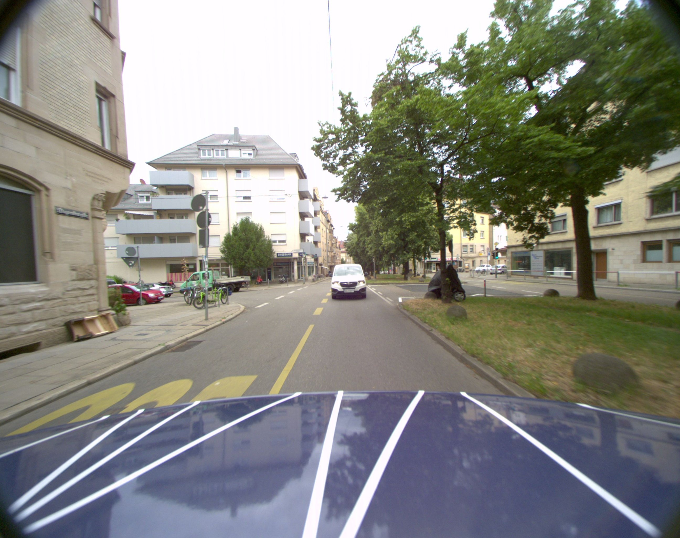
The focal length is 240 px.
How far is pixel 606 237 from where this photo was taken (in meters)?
17.0

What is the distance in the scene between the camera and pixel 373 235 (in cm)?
2369

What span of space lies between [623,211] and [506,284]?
8.11m

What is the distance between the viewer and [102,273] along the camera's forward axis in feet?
21.1

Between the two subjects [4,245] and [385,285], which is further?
[385,285]

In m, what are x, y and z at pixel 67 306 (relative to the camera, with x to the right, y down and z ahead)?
(-6.35, 0.80, 5.55)

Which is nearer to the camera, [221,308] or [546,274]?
[221,308]

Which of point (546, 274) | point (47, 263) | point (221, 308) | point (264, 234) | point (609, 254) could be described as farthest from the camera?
point (264, 234)

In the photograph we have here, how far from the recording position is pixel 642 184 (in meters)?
14.9

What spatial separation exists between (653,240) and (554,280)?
6.84 meters

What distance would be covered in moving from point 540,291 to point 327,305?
1250 cm

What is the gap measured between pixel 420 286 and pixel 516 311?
11008 mm

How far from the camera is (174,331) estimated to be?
6.94 m

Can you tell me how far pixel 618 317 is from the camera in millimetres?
5843

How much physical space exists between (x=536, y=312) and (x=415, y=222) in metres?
19.8

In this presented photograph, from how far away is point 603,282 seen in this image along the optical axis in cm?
1759

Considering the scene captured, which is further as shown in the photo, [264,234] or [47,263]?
[264,234]

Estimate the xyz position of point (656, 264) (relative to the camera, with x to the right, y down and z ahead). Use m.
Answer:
(18.85, -0.44, 14.27)

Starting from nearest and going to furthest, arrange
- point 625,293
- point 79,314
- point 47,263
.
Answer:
1. point 47,263
2. point 79,314
3. point 625,293

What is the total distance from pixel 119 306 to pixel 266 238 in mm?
23314

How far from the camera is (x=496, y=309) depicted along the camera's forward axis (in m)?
7.50

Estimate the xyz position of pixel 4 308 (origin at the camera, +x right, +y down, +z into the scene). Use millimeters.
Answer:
(-6377, 685, 4521)

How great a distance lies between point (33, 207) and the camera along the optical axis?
16.8ft
